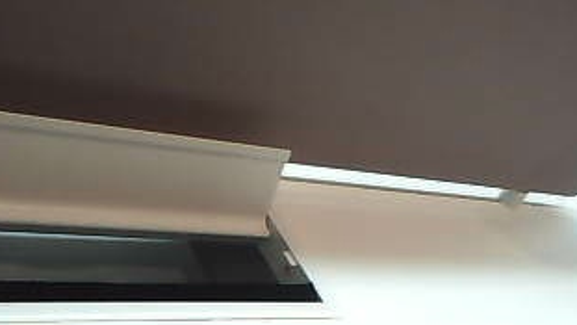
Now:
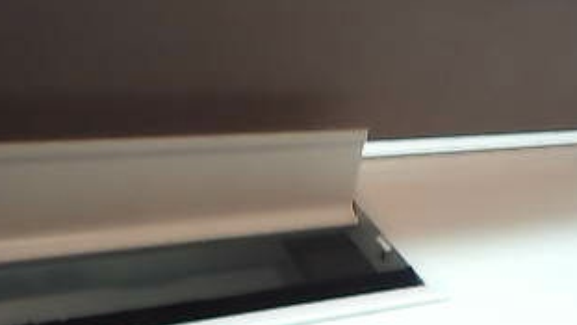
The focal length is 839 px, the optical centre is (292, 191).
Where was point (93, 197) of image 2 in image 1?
[18, 170]
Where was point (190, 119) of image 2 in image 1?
[123, 112]
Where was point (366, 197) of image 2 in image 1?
[279, 214]
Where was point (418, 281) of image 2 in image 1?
[316, 297]
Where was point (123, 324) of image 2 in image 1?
[29, 294]
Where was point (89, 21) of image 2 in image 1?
[43, 1]
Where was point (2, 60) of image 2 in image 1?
out of view
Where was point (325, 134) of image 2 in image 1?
[250, 147]
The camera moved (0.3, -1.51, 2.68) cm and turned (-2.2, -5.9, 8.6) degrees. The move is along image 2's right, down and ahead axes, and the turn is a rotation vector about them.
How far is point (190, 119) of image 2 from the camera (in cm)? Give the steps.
In image 1: (123, 112)
Lens distortion: small
Corrected for the turn = (123, 112) rotated by (2.2, 5.9, -8.6) degrees = (198, 100)
Shift in y = 100 − 119 = -19 px
Pixels from centre = 100 − 191 = -91 px
Depth = (focal length × move down − pixels from centre × move ahead) ÷ shift = (839 × (-1.51) − (-91) × 2.68) ÷ (-19) = (-1266.89 − (-243.88)) ÷ (-19) = -1023.01 ÷ (-19) = 53.8 cm
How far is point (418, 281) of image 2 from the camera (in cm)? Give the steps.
In image 1: (316, 297)
Lens distortion: small
Corrected for the turn = (316, 297) rotated by (2.2, 5.9, -8.6) degrees = (416, 254)
Shift in y = 254 − 281 = -27 px
Pixels from centre = 254 − 191 = 63 px
Depth = (focal length × move down − pixels from centre × move ahead) ÷ shift = (839 × (-1.51) − 63 × 2.68) ÷ (-27) = (-1266.89 − 168.84) ÷ (-27) = -1435.73 ÷ (-27) = 53.2 cm
